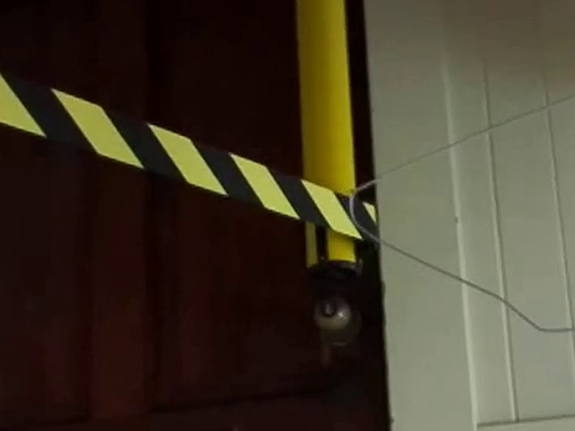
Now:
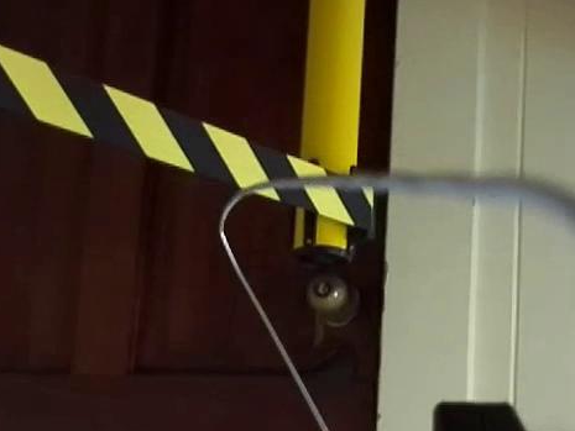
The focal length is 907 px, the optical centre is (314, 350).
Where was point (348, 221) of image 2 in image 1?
[355, 235]
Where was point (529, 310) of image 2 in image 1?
[518, 311]
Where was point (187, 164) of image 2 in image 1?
[220, 190]
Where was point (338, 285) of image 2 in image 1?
[342, 306]
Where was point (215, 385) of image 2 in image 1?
[233, 415]
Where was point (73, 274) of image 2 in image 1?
[83, 329]
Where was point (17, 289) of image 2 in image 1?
[29, 349]
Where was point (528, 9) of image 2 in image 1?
[483, 50]
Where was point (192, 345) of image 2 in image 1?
[206, 380]
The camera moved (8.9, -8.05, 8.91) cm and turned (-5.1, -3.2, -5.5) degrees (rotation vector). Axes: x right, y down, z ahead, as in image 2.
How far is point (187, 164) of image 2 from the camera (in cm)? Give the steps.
Same point in image 1: (220, 190)
Lens distortion: small
With the camera's turn undone = (220, 190) rotated by (5.1, 3.2, 5.5) degrees = (289, 100)
Shift in x = 289 - 187 = 102 px
Pixels from centre = 289 - 314 = -25 px
Depth = (focal length * move right - pixels from centre * move ahead) / shift = (907 * 8.9 - (-25) * 8.91) / 102 = (8072.3 - (-222.75)) / 102 = 8295.05 / 102 = 81.3 cm
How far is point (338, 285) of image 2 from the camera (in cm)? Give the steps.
Same point in image 1: (342, 306)
Lens distortion: small
With the camera's turn undone = (342, 306) rotated by (5.1, 3.2, 5.5) degrees = (401, 230)
Shift in x = 401 - 338 = 63 px
Pixels from centre = 401 - 314 = 87 px
Depth = (focal length * move right - pixels from centre * move ahead) / shift = (907 * 8.9 - 87 * 8.91) / 63 = (8072.3 - 775.17) / 63 = 7297.13 / 63 = 115.8 cm
